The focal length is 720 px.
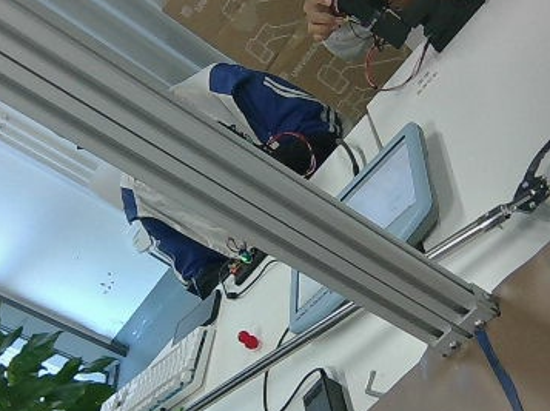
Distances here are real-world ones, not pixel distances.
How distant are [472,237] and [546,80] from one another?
0.230 m

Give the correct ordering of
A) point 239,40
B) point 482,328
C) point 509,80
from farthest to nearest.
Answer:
point 239,40 > point 509,80 > point 482,328

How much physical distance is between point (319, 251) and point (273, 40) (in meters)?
2.483

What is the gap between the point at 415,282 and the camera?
58.2cm

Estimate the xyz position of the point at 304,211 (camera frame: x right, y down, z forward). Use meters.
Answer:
(0.022, 0.005, 0.540)

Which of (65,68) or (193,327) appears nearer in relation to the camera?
(65,68)

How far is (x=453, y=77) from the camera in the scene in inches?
41.70

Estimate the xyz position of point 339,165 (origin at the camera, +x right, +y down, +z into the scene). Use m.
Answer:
(0.111, -0.068, 1.227)

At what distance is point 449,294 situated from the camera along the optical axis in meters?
0.590

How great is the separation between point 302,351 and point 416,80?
47.5 cm

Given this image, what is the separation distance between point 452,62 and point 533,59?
194 mm

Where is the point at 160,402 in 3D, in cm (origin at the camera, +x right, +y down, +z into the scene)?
(-20.8, 36.0, 130.7)

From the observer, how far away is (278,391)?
1.007 meters

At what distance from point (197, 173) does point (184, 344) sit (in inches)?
34.30

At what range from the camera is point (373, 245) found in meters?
0.560

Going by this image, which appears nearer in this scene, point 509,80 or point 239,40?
point 509,80

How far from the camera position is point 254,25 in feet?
9.526

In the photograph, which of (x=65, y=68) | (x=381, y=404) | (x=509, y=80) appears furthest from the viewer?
(x=509, y=80)

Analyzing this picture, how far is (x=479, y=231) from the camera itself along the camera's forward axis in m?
0.773

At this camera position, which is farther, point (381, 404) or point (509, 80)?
point (509, 80)

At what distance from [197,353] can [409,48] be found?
67.2 cm

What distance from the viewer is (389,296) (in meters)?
0.584

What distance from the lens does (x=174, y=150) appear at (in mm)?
503
